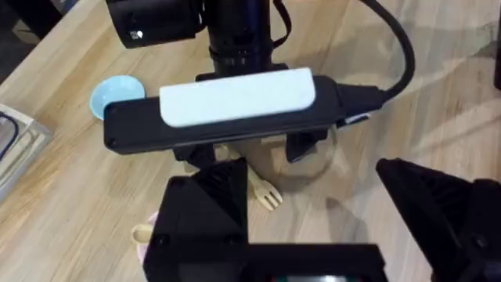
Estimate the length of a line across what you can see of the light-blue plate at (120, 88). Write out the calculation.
True size ≈ 7.8 cm
Edges: (89, 107), (138, 81)
Apparent size = √((138 - 89)² + (107 - 81)²) = 55 px
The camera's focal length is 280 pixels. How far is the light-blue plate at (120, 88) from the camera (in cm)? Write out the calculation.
Depth = focal length × true size / apparent size = 280 × 7.8 / 55 = 39.7 cm
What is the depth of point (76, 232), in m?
0.347
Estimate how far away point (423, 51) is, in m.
0.453
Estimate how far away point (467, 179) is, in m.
0.365
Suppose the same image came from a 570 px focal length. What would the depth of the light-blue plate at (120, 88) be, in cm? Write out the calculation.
Depth = focal length × true size / apparent size = 570 × 7.8 / 55 = 80.8 cm
